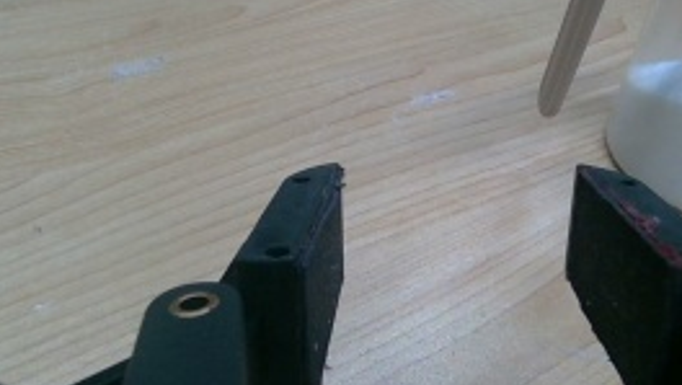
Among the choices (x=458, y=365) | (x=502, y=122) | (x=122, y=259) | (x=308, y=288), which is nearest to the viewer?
(x=308, y=288)

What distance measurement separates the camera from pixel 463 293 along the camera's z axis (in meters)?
0.160

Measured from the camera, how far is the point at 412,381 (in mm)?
141

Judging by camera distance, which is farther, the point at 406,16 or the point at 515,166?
the point at 406,16

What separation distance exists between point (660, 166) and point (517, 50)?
0.107 metres

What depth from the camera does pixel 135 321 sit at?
15.6 centimetres

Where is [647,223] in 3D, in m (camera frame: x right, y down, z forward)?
(0.044, 0.004, 0.076)

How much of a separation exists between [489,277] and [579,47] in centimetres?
7.8

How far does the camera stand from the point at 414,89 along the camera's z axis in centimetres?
23.8

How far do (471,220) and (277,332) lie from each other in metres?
0.118

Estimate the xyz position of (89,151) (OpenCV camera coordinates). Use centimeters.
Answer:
(-8.8, -1.5, 20.7)

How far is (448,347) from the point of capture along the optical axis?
148 mm

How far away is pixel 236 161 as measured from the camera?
0.666 feet

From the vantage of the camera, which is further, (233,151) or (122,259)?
(233,151)

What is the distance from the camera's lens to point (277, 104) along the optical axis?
0.750ft

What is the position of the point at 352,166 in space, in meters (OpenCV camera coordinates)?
(0.005, -0.009, 0.202)

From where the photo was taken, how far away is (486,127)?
21.9 cm

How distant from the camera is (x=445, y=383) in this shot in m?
0.140

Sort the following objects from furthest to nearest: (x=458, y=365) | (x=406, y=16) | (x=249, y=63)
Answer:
(x=406, y=16) > (x=249, y=63) > (x=458, y=365)

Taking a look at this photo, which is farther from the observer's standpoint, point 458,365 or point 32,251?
point 32,251

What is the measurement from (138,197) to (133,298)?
41 mm
